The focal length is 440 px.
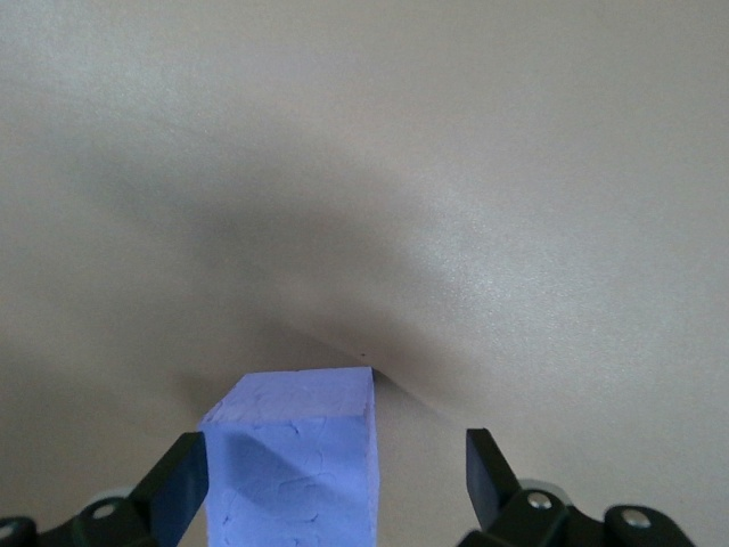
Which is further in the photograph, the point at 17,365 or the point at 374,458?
the point at 17,365

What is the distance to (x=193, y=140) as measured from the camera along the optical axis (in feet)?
0.674

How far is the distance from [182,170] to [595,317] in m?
0.203

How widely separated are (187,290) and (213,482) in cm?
9.3

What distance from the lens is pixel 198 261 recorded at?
0.687 feet

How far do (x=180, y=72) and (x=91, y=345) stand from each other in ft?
0.456

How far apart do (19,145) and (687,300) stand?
322mm

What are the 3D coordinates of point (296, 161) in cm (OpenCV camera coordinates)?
(-3.3, -5.3, 20.3)

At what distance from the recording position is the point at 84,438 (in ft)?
0.721

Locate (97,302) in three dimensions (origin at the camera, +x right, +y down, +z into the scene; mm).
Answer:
(-132, 13, 214)

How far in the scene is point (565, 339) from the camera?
0.203 m

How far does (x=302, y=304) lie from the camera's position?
8.19 inches

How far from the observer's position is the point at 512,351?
0.671ft

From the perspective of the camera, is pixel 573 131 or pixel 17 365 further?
pixel 17 365

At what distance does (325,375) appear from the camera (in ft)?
0.655

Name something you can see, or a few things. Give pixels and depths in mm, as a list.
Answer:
- purple block [296,467]: 154 mm

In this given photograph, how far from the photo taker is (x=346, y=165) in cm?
20.2
